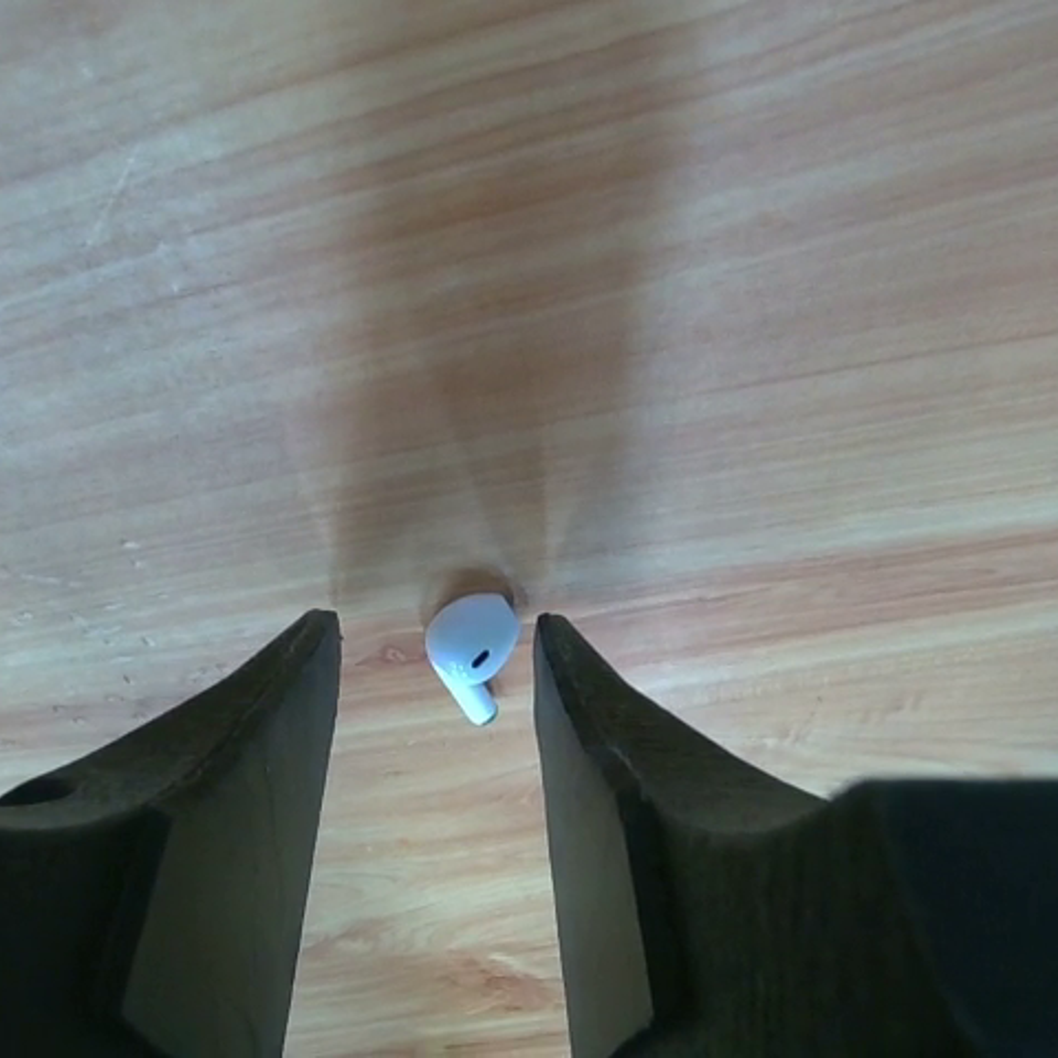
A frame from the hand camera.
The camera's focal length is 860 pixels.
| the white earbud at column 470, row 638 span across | 1.5 centimetres |
